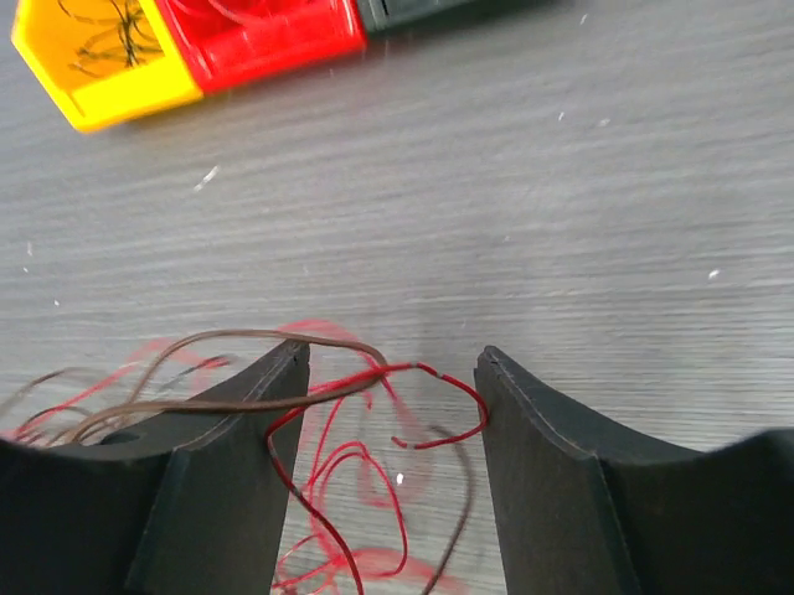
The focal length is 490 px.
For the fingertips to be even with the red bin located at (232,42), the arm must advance twenty-two centimetres.
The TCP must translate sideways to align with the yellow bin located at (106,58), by twenty-two centimetres left.
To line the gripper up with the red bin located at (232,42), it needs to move ten centimetres left.
